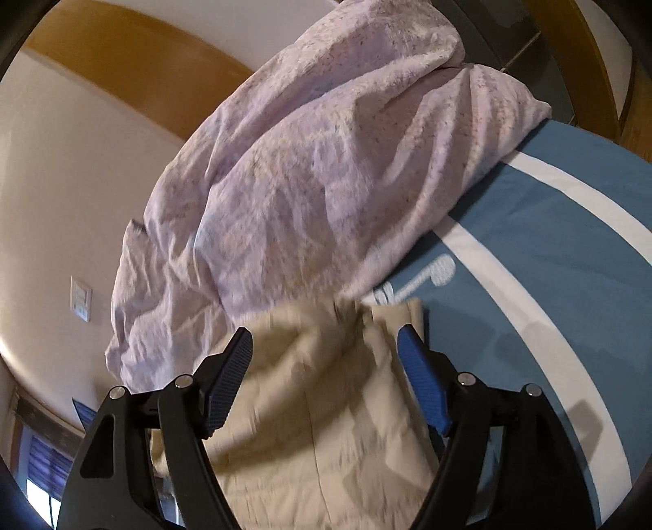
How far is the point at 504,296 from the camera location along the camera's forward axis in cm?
16.8

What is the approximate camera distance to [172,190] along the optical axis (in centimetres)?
27.8

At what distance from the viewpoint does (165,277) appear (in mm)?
400

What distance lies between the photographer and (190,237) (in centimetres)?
31.5

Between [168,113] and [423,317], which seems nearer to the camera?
[423,317]

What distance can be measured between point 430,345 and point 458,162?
0.180m

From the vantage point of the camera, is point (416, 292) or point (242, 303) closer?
point (416, 292)

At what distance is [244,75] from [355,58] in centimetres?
19.9

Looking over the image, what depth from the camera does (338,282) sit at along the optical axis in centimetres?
30.9

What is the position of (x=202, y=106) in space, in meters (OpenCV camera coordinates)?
(-0.196, -0.255, 0.308)

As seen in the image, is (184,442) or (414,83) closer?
(184,442)

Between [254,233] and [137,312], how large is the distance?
374 mm

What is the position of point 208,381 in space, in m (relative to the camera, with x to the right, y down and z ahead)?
(-0.040, 0.040, 0.073)

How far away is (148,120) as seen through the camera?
304mm

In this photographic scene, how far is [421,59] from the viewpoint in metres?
0.186

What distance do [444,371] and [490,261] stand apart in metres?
0.166

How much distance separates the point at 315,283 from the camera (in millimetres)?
312

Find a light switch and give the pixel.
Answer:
[80, 299]
